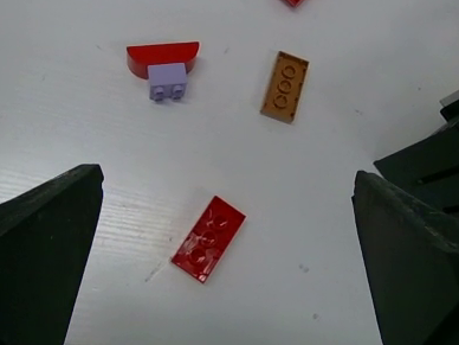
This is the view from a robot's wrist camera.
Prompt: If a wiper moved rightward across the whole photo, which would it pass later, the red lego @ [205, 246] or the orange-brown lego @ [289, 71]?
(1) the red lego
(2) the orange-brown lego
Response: (2)

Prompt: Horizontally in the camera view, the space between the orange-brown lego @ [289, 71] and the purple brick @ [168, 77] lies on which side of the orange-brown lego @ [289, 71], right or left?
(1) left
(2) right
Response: (1)

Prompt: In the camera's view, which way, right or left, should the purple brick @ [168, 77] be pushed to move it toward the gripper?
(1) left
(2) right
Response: (2)

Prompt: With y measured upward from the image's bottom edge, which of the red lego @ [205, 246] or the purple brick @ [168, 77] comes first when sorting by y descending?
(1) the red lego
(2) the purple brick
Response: (2)

